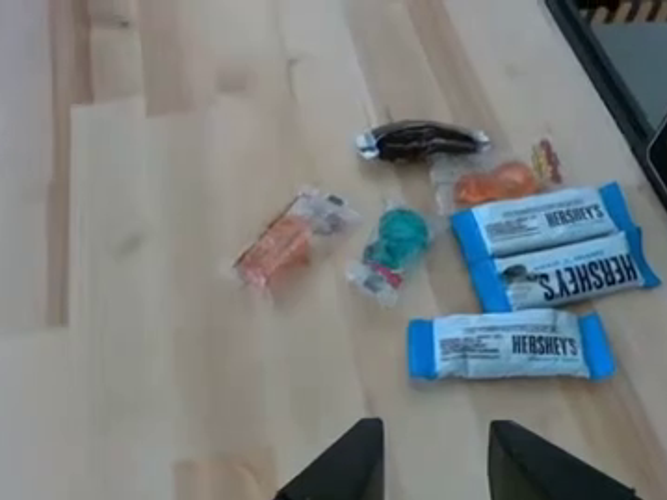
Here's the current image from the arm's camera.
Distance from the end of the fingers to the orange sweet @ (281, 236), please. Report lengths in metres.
0.227 metres.
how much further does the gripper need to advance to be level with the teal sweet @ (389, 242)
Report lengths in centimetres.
20.9 centimetres.
